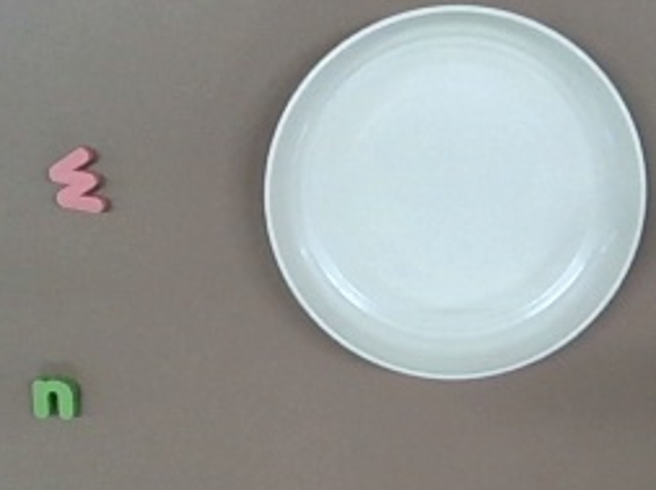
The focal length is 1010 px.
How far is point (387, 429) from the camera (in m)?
0.586
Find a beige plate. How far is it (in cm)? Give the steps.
Pixel: (457, 190)
Edges: (263, 193), (649, 193)
Size in the image = 649 - 263 = 386 px
Real size ≈ 20.1 cm
Depth = focal length * real size / size in the image = 1010 * 20.1 / 386 = 52.6 cm
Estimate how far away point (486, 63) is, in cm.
52.1
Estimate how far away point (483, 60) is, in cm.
52.0
